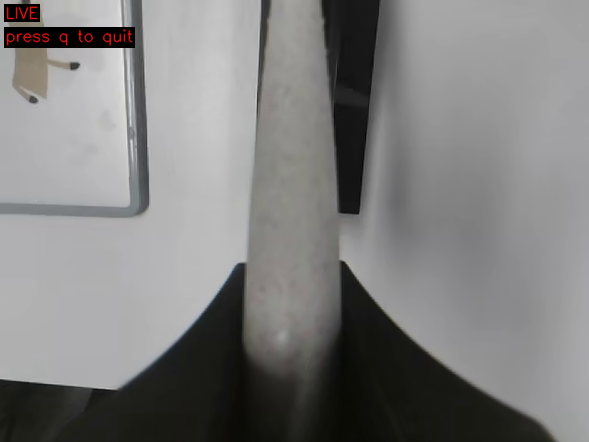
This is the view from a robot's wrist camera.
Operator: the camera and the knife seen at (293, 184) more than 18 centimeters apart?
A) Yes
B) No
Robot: B) No
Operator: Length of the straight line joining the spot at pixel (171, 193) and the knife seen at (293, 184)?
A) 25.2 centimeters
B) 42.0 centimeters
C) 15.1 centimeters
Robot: A) 25.2 centimeters
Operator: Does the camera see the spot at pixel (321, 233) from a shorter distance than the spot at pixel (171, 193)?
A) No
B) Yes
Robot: B) Yes
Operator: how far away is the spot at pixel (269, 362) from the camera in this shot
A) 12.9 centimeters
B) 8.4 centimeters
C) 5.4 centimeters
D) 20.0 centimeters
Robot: B) 8.4 centimeters
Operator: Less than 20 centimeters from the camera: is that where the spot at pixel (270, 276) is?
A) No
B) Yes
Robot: B) Yes
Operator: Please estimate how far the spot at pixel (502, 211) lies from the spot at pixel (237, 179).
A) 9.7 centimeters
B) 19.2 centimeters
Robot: B) 19.2 centimeters
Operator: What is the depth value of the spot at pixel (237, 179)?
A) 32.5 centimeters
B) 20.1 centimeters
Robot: A) 32.5 centimeters
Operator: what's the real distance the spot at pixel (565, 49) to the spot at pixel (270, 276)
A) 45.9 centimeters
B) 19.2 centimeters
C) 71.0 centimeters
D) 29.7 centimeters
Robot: D) 29.7 centimeters
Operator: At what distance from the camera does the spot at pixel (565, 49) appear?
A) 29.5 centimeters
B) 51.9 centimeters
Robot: A) 29.5 centimeters
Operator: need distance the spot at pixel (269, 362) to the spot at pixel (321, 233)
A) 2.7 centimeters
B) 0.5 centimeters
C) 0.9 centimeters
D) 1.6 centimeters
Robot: A) 2.7 centimeters
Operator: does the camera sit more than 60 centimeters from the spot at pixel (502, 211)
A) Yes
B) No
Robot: B) No
